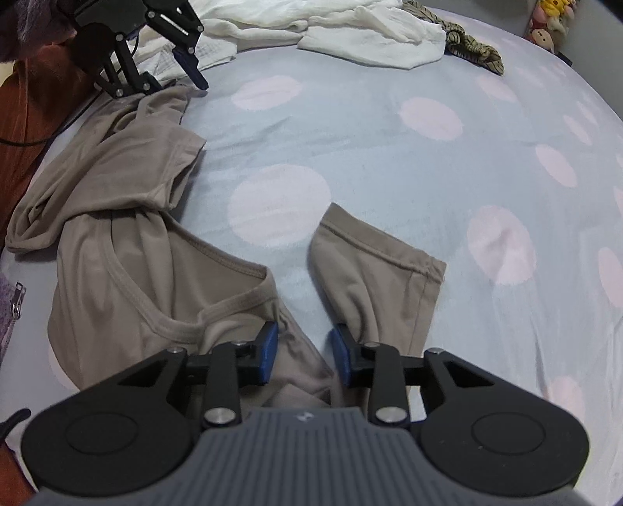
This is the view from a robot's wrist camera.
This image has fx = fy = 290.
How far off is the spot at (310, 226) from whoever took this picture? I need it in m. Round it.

0.20

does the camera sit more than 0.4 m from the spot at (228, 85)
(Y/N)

N

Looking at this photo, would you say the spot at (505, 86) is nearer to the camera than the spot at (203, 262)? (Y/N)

N

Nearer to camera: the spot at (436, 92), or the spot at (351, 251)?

spot at (351, 251)

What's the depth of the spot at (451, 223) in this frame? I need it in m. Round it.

0.20

